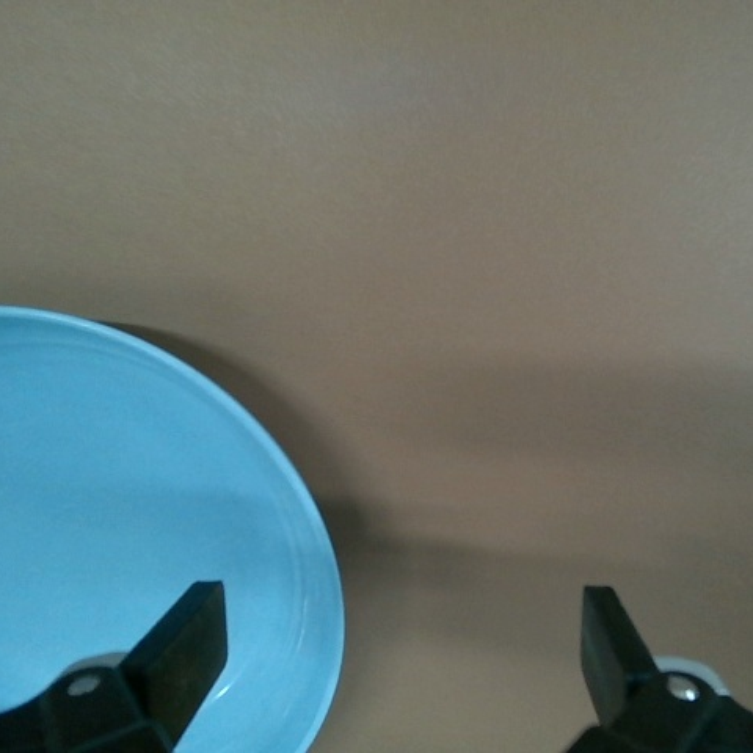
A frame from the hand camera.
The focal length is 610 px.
(1) quick one: wrist camera frame, up or down for the fingers to point at the blue plate seen at x=109, y=479
A) up
B) down
Solution: A)
(2) Please estimate how far the blue plate seen at x=109, y=479 lies ahead of the gripper tips along its pointing axis.
A) 48 mm
B) 28 mm
Solution: A)
(3) Estimate the left/right move needed to align the gripper with the blue plate seen at x=109, y=479.
A) left by 107 mm
B) right by 107 mm
Solution: A)
